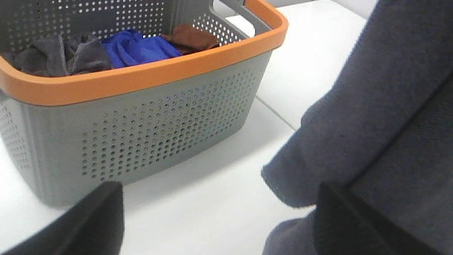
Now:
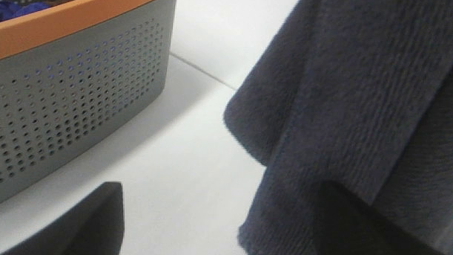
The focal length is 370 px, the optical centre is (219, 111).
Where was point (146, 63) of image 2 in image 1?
[235, 103]
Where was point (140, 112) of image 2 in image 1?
[219, 141]
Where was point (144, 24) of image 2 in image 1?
[242, 73]
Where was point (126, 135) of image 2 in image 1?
[205, 159]
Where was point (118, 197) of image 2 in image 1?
on the gripper
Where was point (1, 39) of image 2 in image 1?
[147, 76]
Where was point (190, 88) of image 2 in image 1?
[265, 128]
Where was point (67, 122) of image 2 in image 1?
[167, 141]
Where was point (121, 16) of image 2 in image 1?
[228, 66]
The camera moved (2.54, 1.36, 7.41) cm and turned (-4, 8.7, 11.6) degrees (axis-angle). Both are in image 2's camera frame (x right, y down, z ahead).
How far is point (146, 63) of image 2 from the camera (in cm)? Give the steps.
Match in image 1: (235, 103)
Lens distortion: small
Without the rotation = (235, 103) rotated by (4, -8.7, -11.6) degrees = (174, 80)
Parallax in x = 174 - 146 = 28 px
Pixels from centre = 174 - 219 = -45 px
Depth = (focal length * move right - pixels from centre * move ahead) / parallax = (370 * 2.54 - (-45) * 7.41) / 28 = (939.8 - (-333.45)) / 28 = 1273.25 / 28 = 45.5 cm
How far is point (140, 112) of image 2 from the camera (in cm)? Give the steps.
Match in image 1: (219, 141)
Lens distortion: small
Without the rotation = (219, 141) rotated by (4, -8.7, -11.6) degrees = (166, 121)
Parallax in x = 166 - 140 = 26 px
Pixels from centre = 166 - 219 = -53 px
Depth = (focal length * move right - pixels from centre * move ahead) / parallax = (370 * 2.54 - (-53) * 7.41) / 26 = (939.8 - (-392.73)) / 26 = 1332.53 / 26 = 51.3 cm
